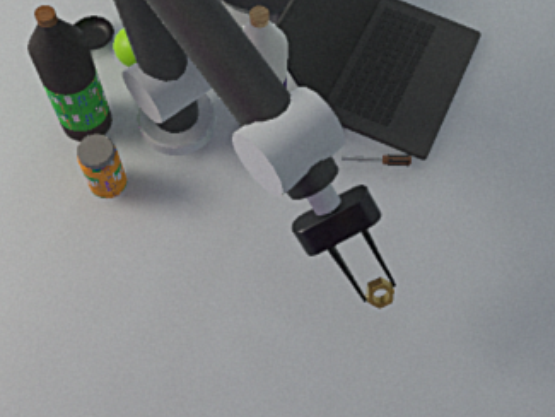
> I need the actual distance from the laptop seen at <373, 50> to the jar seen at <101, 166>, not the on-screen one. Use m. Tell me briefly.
Best guess: 0.57 meters.
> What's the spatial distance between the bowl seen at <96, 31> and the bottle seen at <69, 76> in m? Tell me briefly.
Roughly 0.31 meters in a straight line.
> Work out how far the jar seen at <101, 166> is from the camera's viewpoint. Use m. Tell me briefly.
About 1.35 meters from the camera.
